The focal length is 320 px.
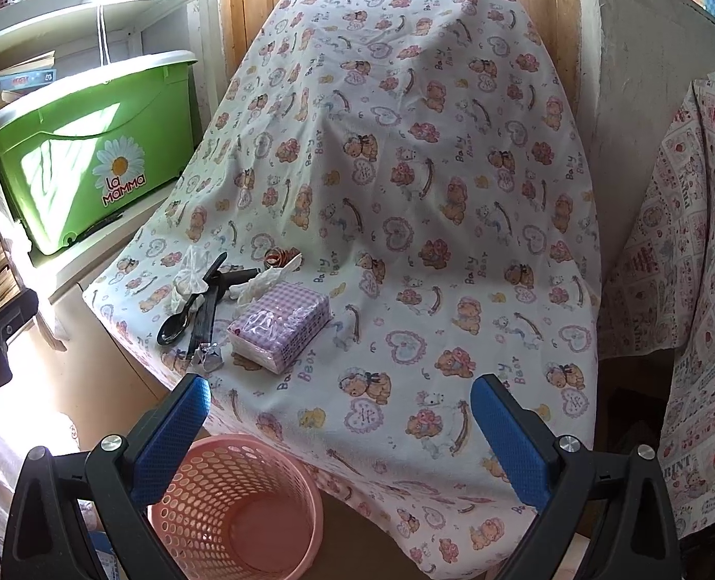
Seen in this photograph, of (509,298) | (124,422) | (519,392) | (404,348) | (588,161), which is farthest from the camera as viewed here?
(124,422)

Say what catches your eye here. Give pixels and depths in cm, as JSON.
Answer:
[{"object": "spoon", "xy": [178, 325], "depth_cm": 25.6}]

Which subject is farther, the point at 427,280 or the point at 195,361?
the point at 427,280

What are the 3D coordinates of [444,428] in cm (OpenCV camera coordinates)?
(5.9, 9.2, 19.0)

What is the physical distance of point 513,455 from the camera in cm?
7.5

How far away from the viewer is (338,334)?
0.817 feet

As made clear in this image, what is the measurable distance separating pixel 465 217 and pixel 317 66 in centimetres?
25.4

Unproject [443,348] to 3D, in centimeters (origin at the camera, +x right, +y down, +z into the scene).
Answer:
(7.0, 4.7, 24.5)

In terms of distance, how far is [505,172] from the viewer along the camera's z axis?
12.14 inches

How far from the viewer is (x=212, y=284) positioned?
29.1cm

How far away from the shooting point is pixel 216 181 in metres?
0.39

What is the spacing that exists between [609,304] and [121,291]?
713 millimetres

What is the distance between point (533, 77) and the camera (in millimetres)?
292

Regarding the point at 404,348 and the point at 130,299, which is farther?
the point at 130,299

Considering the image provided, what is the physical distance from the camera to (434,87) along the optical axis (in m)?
0.30

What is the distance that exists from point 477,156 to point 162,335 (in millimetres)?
366

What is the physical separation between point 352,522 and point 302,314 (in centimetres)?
41.4

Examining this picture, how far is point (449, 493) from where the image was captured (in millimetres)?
167
